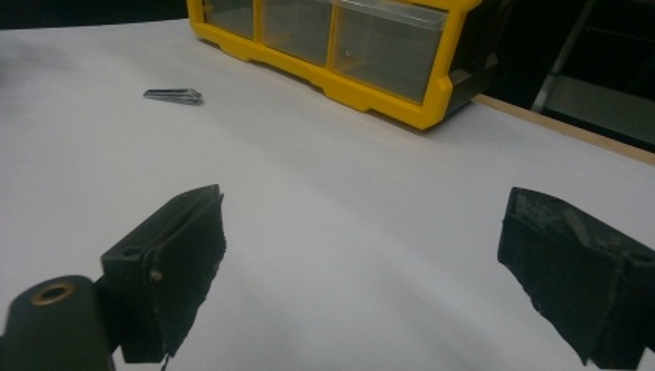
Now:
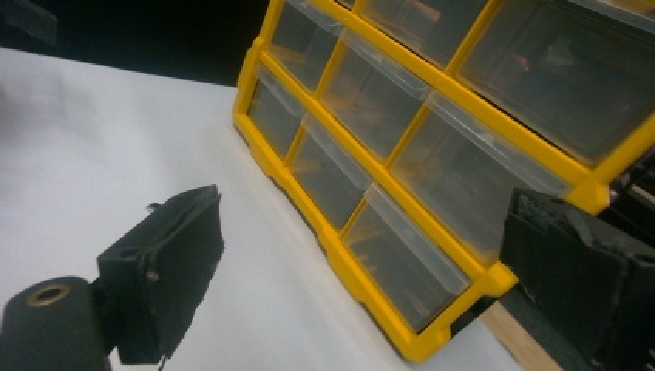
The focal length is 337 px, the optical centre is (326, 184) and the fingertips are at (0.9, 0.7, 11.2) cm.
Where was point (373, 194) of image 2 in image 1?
out of view
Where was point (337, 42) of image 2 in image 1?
out of view
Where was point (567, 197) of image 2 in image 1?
out of view
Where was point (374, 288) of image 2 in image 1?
[377, 91]
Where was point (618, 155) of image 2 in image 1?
out of view
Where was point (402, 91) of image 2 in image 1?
out of view
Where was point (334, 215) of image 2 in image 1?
[317, 56]
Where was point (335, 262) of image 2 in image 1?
[334, 90]
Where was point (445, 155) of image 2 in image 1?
out of view
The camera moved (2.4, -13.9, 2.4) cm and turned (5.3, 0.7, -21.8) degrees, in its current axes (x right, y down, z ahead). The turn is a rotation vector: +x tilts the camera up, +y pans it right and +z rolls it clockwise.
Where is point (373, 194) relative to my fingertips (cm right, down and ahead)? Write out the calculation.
In image 1: out of view, so can't triangulate
Depth by eye ≈ 30.8 cm
Right of the camera = (x - centre x) * depth / focal length = (373 - 326) * 30.8 / 337 = 4.3 cm
Down from the camera = (y - centre y) * depth / focal length = (194 - 184) * 30.8 / 337 = 0.9 cm
Offset = (right, down, depth) - fingertips = (4.3, 0.9, 30.8) - (0.9, 0.7, 11.2) = (3.4, 0.2, 19.6) cm
Between the fingers? no
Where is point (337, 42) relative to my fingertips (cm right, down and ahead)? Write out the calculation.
In image 1: out of view, so can't triangulate
Depth by eye ≈ 33.3 cm
Right of the camera = (x - centre x) * depth / focal length = (337 - 326) * 33.3 / 337 = 1.1 cm
Down from the camera = (y - centre y) * depth / focal length = (42 - 184) * 33.3 / 337 = -14.0 cm
Offset = (right, down, depth) - fingertips = (1.1, -14.0, 33.3) - (0.9, 0.7, 11.2) = (0.2, -14.7, 22.1) cm
Between the fingers? no
